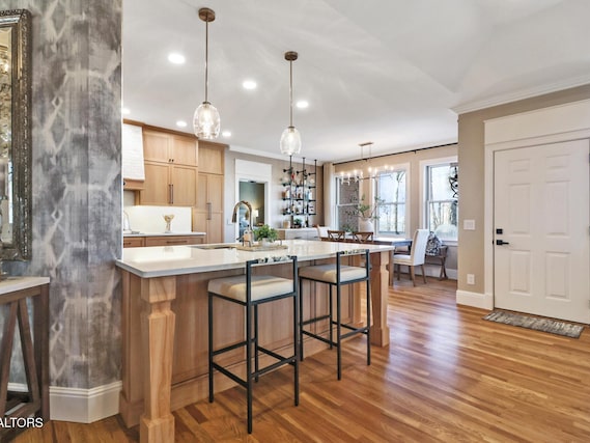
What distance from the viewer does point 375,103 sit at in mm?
4341

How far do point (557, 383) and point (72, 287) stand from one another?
10.5ft

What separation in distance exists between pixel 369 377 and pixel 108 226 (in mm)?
2012

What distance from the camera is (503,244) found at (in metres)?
4.04

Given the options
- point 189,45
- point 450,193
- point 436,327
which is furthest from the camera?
point 450,193

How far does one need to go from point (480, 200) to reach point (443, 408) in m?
3.04

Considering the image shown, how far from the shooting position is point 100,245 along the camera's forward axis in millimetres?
1817

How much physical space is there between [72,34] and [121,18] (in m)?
0.30

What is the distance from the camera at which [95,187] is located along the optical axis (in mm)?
1800

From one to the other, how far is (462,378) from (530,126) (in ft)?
10.00

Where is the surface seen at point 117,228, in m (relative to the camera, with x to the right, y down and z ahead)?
(-1.07, 0.04, 1.90)

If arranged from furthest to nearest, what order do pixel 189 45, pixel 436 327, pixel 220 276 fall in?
pixel 436 327 > pixel 189 45 > pixel 220 276

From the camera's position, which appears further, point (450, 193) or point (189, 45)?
point (450, 193)

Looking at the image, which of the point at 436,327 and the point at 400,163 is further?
the point at 400,163

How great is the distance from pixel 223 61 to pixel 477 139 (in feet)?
10.7

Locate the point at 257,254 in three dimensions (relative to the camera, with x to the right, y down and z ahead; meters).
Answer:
(-0.25, 0.22, 2.13)

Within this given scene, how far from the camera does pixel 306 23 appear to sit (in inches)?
102

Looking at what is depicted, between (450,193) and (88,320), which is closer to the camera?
(88,320)

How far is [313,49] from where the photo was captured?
117 inches

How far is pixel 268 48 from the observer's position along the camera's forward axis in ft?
9.78

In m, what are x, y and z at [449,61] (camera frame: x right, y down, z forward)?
(1.57, -1.63, 3.37)

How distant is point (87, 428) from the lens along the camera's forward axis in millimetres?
1691

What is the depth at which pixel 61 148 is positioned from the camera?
5.91 feet
